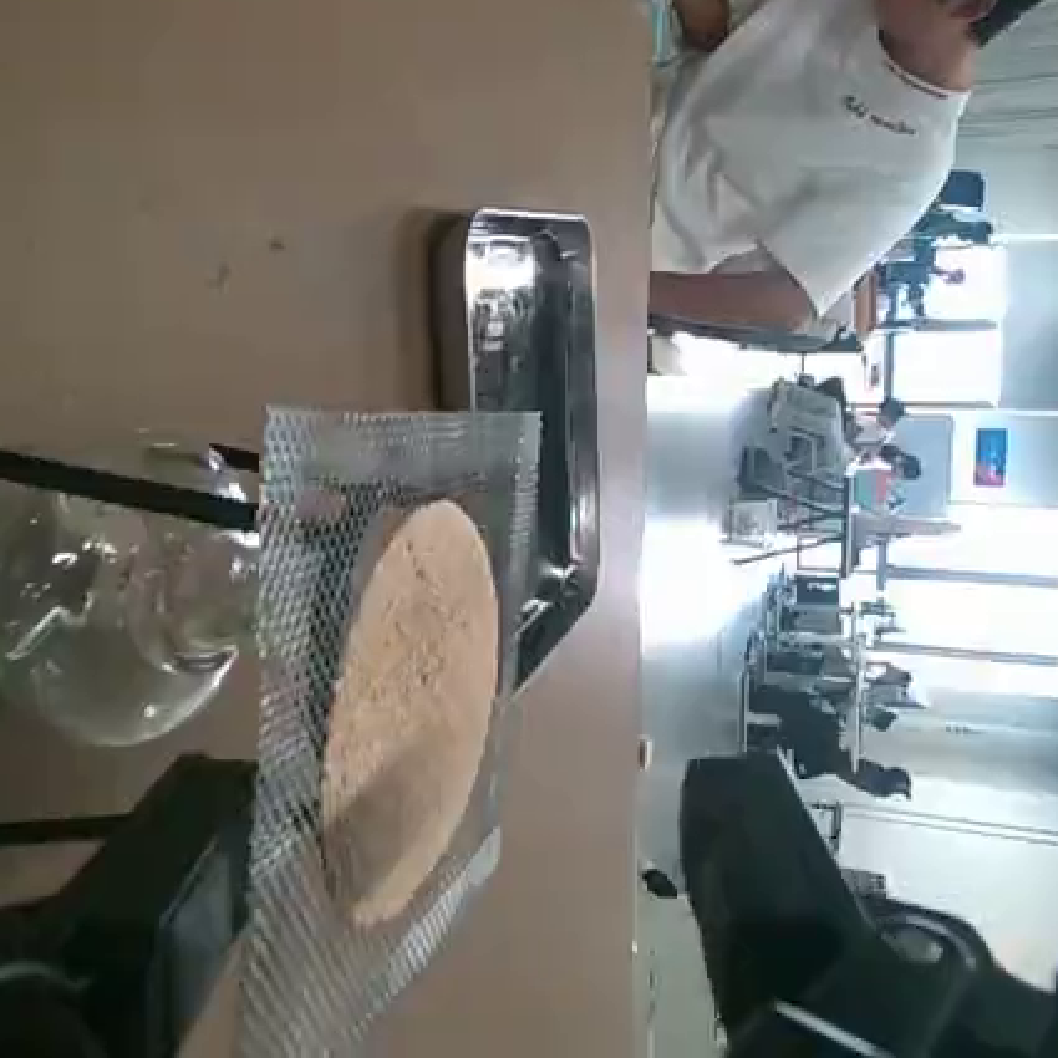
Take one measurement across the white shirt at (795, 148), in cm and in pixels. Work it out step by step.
Real span ≈ 41.0 cm
Edge pixels: (720, 44), (876, 260)
Apparent span = √((876 - 720)² + (260 - 44)²) = 266 px
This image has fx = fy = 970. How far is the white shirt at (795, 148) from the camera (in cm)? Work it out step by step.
Distance from the camera = focal length × real span / apparent span = 970 × 41.0 / 266 = 149.5 cm
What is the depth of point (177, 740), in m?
0.31
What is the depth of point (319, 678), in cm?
16.1
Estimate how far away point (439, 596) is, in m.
0.20
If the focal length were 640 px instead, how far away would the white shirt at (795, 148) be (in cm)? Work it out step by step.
Distance from the camera = focal length × real span / apparent span = 640 × 41.0 / 266 = 98.6 cm
